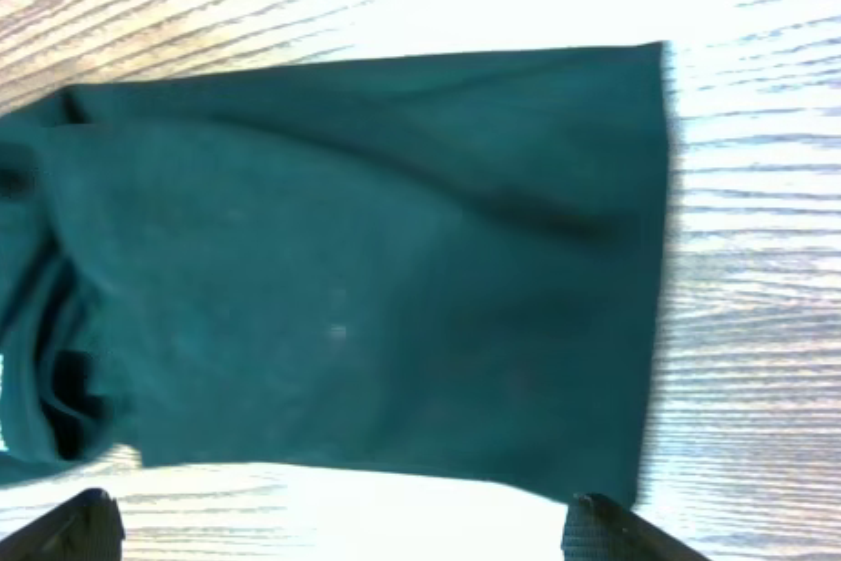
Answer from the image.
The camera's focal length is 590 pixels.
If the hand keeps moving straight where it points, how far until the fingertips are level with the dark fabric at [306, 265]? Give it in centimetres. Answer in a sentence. Depth-wise, along the approach, the dark fabric at [306, 265] lies in front of the fingers by 16.2 centimetres.
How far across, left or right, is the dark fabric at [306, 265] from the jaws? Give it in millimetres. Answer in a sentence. The side offset from the fingertips to the dark fabric at [306, 265] works out to 15 millimetres to the left.
